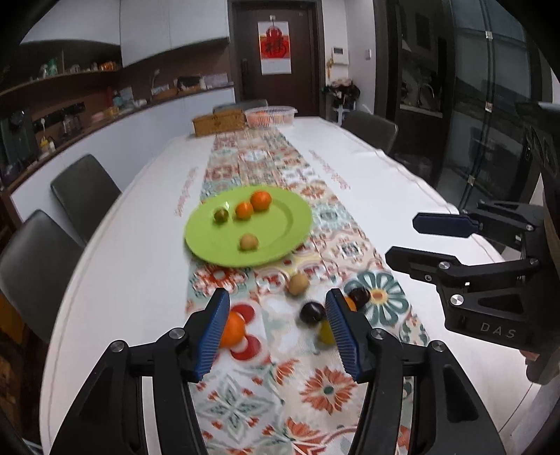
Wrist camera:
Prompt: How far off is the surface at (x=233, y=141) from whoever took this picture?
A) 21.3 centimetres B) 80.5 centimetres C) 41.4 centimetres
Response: B) 80.5 centimetres

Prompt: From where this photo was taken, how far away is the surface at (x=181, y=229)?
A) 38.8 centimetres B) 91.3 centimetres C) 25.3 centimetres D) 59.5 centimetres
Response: A) 38.8 centimetres

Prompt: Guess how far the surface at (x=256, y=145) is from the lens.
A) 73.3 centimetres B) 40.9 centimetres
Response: A) 73.3 centimetres

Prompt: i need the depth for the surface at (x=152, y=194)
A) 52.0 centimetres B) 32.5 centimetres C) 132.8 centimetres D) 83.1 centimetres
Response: A) 52.0 centimetres

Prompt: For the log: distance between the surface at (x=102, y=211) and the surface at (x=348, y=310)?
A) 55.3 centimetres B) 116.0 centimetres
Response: B) 116.0 centimetres

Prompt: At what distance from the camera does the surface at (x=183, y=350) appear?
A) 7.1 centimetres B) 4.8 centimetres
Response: A) 7.1 centimetres

